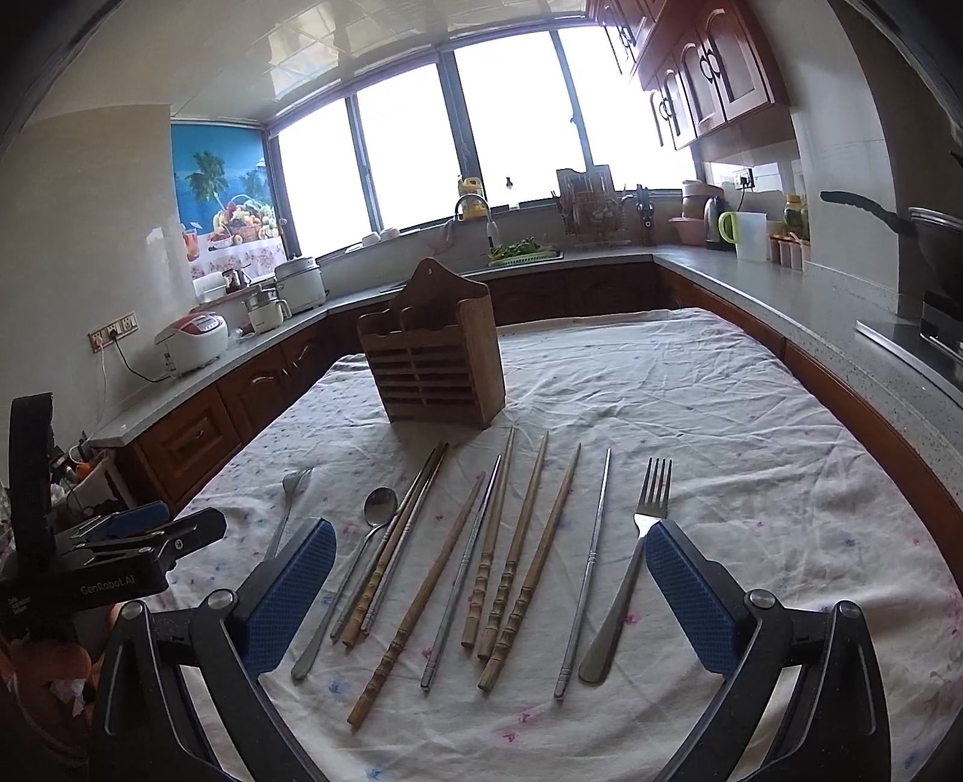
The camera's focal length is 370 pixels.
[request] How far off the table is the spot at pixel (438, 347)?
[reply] 9.1 cm
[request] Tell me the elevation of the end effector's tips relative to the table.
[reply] 10.3 cm
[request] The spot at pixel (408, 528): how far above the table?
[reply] 0.0 cm
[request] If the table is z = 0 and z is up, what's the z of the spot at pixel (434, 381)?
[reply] 5.3 cm
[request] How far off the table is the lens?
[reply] 19.4 cm
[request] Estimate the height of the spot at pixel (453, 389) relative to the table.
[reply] 4.4 cm
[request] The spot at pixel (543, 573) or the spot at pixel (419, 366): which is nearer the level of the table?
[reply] the spot at pixel (543, 573)
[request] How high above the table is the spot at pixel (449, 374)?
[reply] 6.2 cm
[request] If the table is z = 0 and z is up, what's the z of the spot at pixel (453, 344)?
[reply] 9.5 cm
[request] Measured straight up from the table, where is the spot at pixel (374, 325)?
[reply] 11.9 cm
